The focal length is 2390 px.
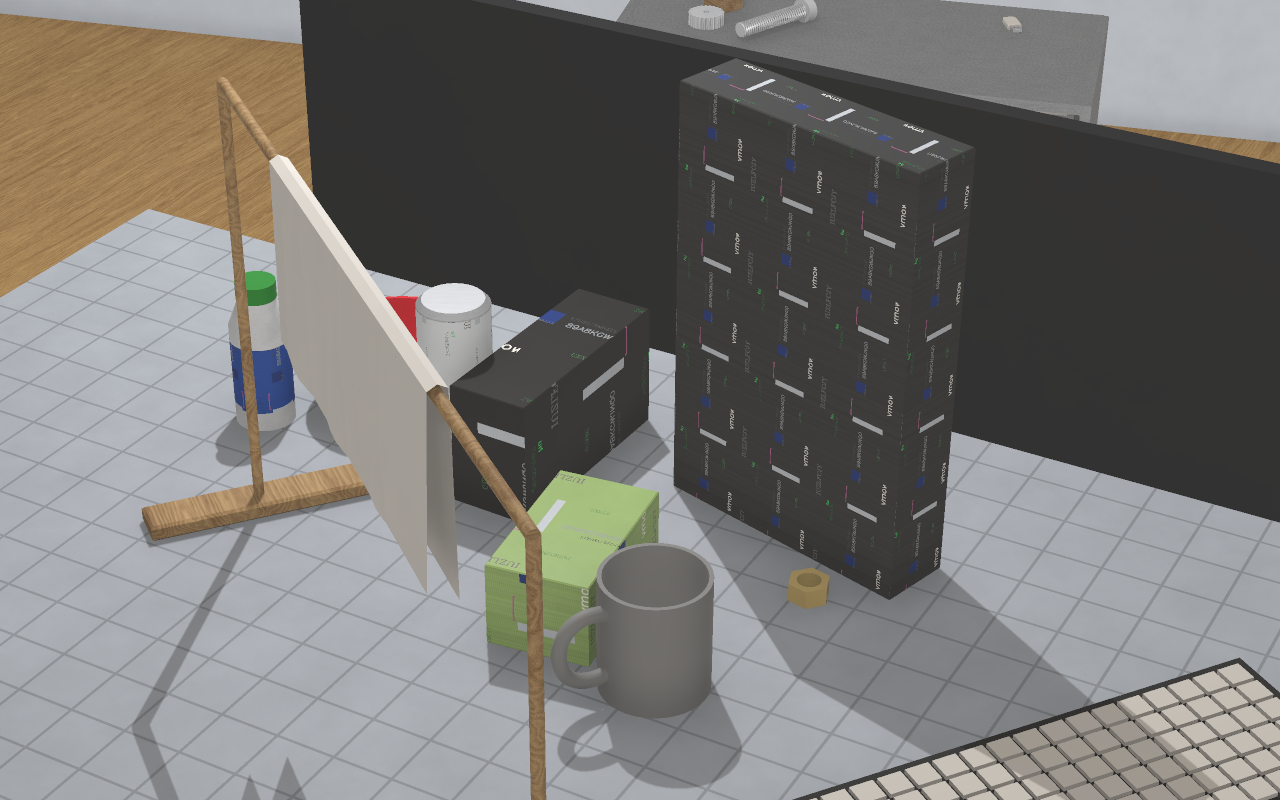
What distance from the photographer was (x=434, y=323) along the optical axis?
164.9cm

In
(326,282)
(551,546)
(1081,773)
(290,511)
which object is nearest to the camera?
(326,282)

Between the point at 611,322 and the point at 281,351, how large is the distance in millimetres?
243

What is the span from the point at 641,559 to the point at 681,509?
7.27 inches

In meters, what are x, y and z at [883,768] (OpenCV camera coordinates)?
(0.147, 0.222, 1.438)

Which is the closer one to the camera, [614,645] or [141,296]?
[614,645]

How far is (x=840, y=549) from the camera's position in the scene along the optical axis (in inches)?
63.10

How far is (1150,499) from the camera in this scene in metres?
1.695

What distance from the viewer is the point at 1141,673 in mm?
1520

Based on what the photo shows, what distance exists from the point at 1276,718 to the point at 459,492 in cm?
57.8

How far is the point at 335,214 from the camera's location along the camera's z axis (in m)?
2.326

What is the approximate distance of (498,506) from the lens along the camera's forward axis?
1668 mm

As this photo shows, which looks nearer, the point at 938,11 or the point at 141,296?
the point at 141,296

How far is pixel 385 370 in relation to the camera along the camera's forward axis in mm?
1240

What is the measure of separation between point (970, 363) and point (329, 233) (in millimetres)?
855

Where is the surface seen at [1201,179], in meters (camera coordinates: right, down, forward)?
(0.438, -0.172, 1.859)

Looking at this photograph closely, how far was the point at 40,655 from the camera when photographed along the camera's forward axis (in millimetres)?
1530

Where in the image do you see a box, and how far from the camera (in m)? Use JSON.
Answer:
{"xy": [554, 398], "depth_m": 1.647}
